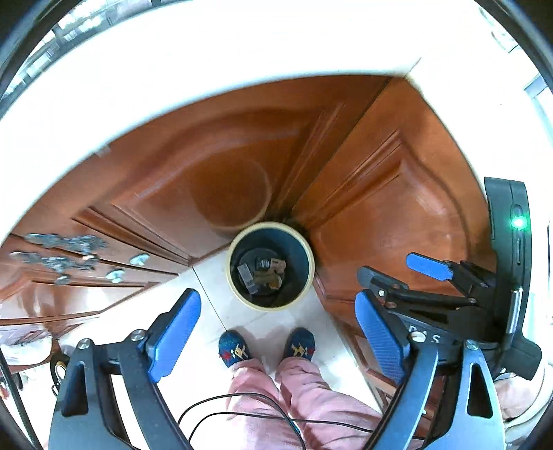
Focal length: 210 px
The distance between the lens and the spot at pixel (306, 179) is 0.409 m.
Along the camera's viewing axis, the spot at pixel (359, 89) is 0.167 m out.
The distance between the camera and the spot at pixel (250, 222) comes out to 0.538 m.
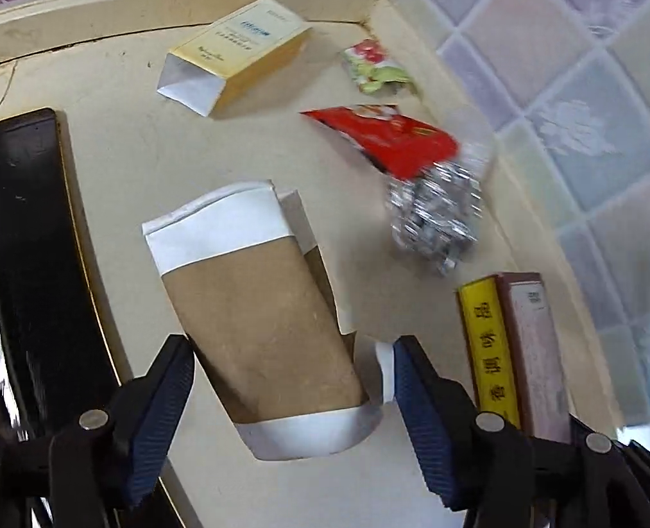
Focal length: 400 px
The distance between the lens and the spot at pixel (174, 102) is 0.244 m.
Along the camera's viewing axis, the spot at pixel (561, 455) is 0.070 m out.
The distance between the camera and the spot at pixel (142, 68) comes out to 0.240 m.
